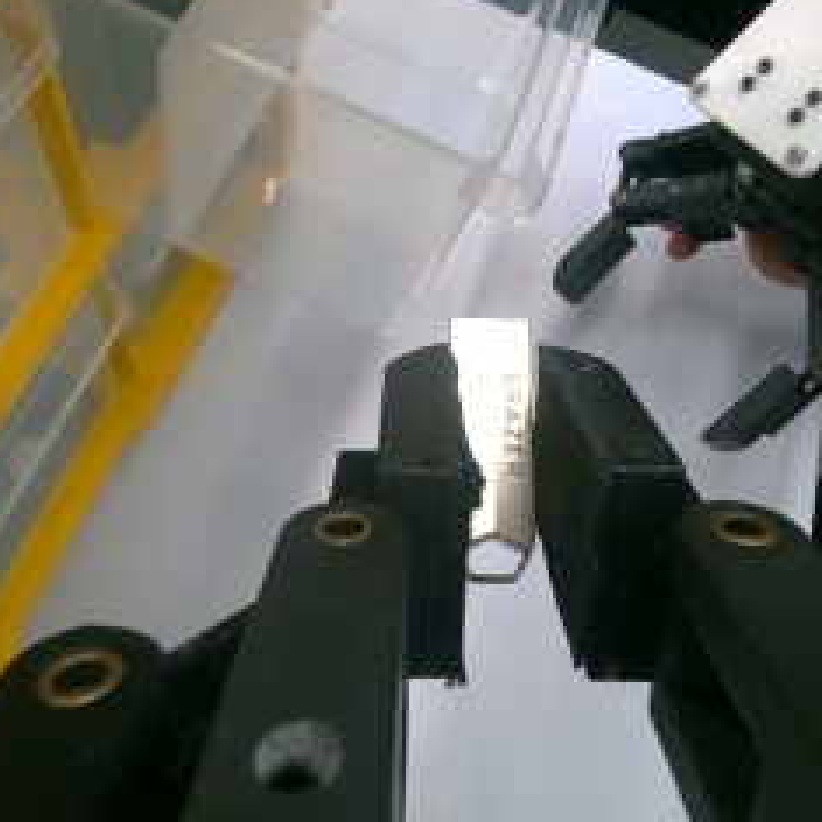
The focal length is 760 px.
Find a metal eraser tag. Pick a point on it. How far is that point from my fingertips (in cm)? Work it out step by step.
Where the fingertips would meet: pixel (484, 416), depth: about 11.2 cm
Metal eraser tag: pixel (491, 442), depth: about 10.5 cm
Forward = object depth - fingertip depth = 10.5 - 11.2 = -0.7 cm
Right of the fingertips: about 0.0 cm
Down from the fingertips: about 0.4 cm
Total distance = sqrt(forward^2 + right^2 + down^2) = sqrt((-0.7)^2 + 0.0^2 + 0.4^2) = 0.8 cm
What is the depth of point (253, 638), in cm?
6.0
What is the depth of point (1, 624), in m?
0.25
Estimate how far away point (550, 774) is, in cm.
29.4
